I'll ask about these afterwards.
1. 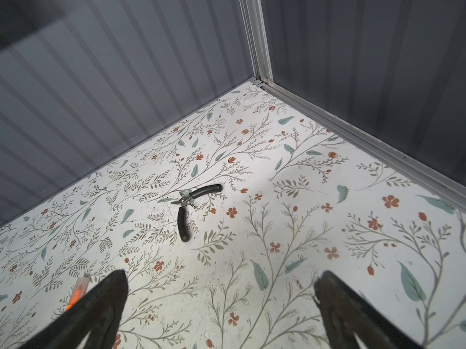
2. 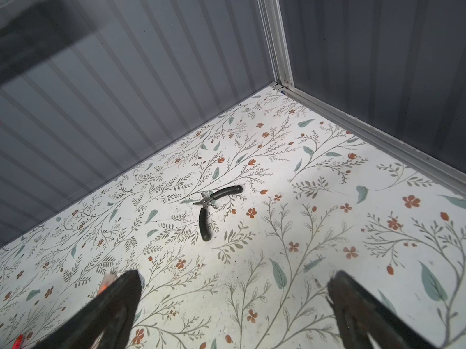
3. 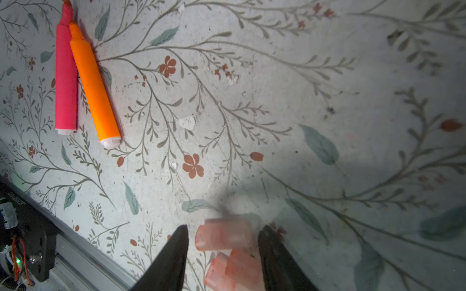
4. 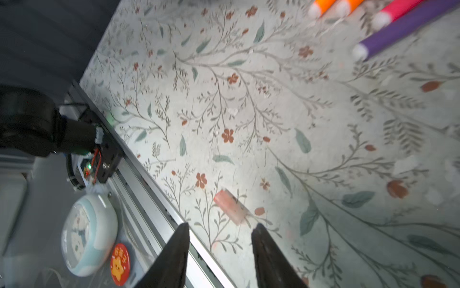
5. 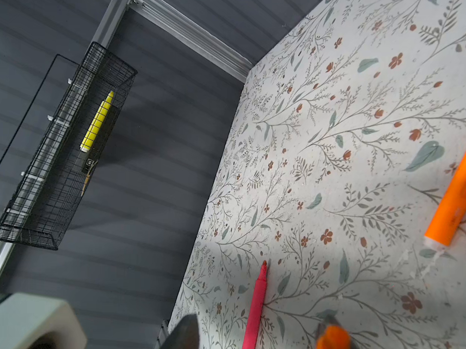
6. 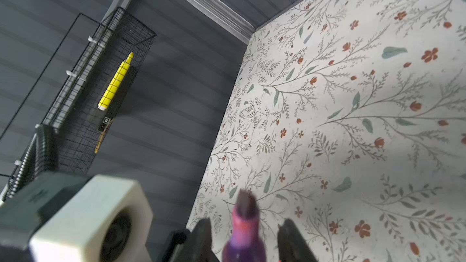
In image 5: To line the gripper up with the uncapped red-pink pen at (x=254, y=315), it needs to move 0.003 m left.
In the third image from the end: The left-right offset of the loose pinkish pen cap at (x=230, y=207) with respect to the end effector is 0.011 m right.
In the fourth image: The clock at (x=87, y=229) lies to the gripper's left.
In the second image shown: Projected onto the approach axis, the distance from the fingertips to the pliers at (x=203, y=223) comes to 0.182 m.
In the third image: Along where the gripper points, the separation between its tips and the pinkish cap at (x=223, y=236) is 0.006 m.
